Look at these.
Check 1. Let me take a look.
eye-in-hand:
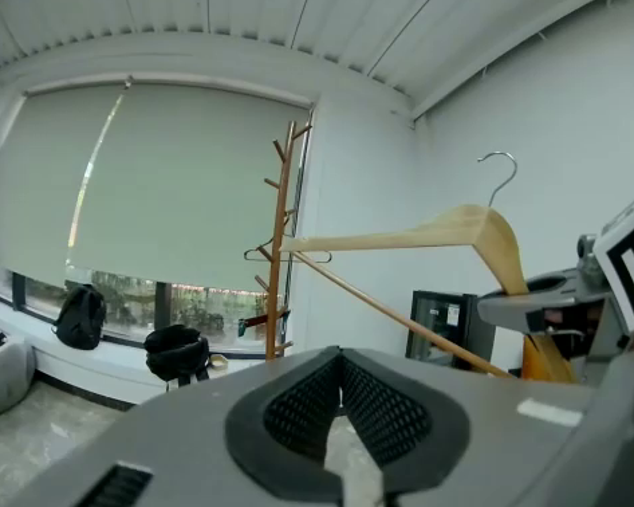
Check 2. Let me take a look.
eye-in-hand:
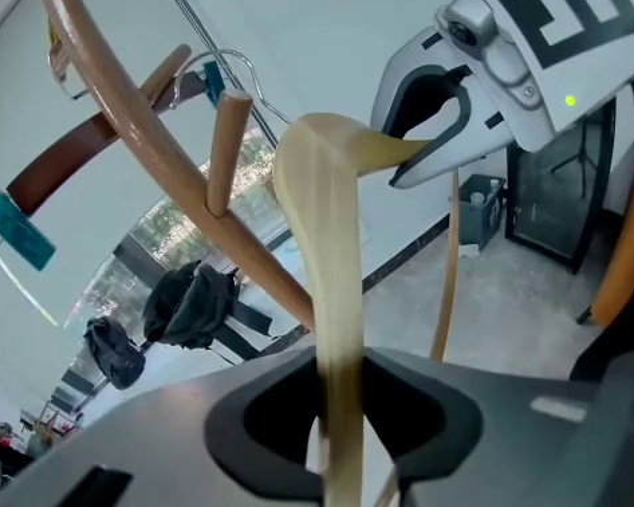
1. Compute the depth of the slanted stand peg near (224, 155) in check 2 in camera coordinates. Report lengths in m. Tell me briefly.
I'd estimate 0.11 meters.
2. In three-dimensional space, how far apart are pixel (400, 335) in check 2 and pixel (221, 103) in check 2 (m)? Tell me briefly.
Just about 0.91 meters.
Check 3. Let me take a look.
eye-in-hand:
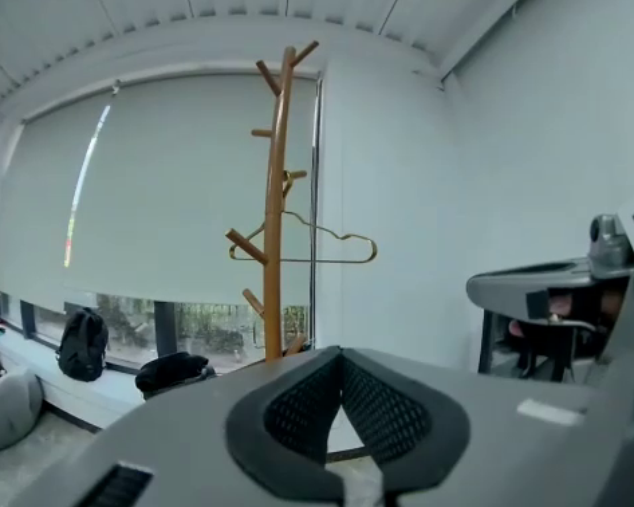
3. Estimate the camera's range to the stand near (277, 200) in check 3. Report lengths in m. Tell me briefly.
About 0.38 meters from the camera.
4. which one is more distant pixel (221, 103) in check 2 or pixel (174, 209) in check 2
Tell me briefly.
Pixel (174, 209) in check 2, by depth.
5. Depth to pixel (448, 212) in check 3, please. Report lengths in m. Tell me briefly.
1.08 meters.
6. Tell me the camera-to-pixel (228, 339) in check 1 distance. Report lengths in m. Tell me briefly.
Close to 1.53 meters.
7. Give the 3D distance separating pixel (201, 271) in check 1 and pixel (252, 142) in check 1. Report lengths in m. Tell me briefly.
The distance is about 1.02 meters.
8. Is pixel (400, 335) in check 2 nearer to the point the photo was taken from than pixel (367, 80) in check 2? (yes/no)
no
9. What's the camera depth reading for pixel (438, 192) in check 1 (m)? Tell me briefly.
Estimated at 1.43 meters.
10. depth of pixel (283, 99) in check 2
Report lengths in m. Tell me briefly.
Looks like 0.55 meters.
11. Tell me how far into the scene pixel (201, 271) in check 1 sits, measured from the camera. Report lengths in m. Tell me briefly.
That's 1.29 meters.
